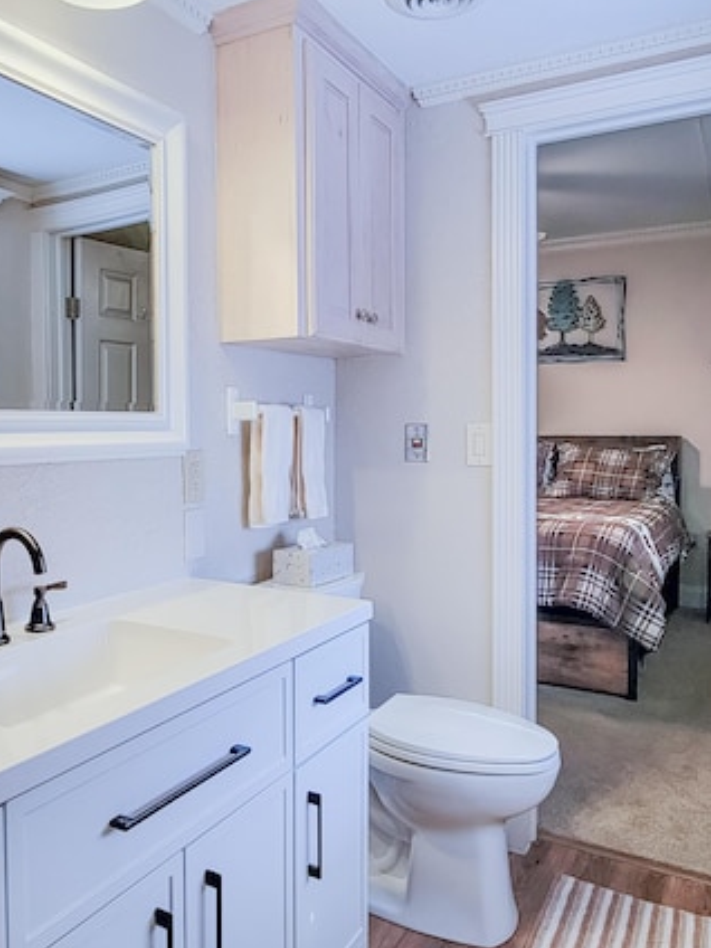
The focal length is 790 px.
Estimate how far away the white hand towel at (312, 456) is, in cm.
228.8
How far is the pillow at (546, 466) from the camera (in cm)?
522.7
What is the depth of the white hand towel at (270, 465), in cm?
210.5
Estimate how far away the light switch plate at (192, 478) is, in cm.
190.8
